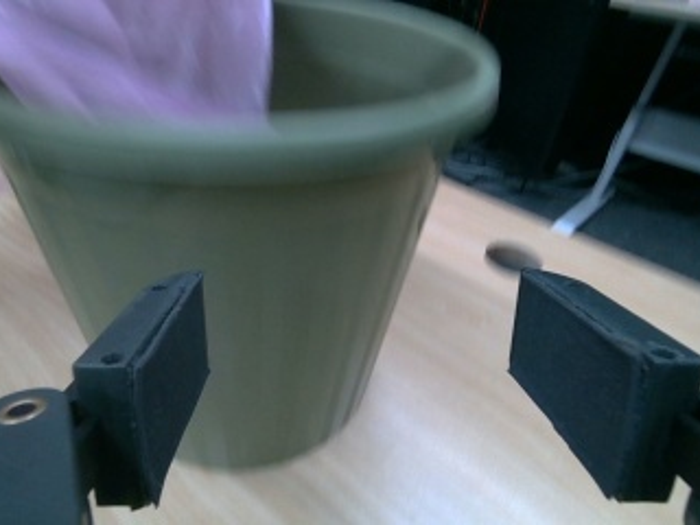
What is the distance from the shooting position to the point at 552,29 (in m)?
1.605

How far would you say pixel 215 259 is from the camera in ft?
0.491

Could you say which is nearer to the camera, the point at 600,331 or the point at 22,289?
the point at 600,331

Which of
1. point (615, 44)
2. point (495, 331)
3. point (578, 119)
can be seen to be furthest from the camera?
point (578, 119)

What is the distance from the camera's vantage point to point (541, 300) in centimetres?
9.2

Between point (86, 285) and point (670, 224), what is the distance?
212.3cm

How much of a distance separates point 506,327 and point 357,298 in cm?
21.0

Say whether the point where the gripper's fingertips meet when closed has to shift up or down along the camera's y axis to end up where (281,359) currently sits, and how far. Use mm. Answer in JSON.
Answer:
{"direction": "down", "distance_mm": 33}

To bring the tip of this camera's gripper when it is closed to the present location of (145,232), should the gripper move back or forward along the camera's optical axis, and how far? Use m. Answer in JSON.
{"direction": "forward", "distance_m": 0.030}

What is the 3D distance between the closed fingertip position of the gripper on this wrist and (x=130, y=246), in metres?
0.080

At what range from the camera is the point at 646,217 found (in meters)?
1.874

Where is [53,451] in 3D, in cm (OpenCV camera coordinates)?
(-3.3, 2.1, 5.1)

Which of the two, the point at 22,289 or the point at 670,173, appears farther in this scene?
the point at 670,173

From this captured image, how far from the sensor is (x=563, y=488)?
0.265m

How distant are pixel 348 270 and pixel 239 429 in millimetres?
103

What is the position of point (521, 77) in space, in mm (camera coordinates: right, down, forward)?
(626, -678, 1785)

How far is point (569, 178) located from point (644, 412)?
2.124 m

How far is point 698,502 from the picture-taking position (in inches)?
2.60

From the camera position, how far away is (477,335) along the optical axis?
1.150ft

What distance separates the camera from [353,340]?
20.9 centimetres

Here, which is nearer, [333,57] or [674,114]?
[333,57]

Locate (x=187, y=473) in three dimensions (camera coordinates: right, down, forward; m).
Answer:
(-0.086, 0.112, 0.245)

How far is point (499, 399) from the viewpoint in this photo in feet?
1.010

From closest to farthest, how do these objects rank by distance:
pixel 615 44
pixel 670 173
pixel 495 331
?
1. pixel 495 331
2. pixel 615 44
3. pixel 670 173

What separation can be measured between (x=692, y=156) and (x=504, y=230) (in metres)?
1.628

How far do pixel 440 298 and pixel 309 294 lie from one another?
8.92 inches

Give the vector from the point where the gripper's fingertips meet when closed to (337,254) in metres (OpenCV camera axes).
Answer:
(-0.005, -0.009, 0.050)
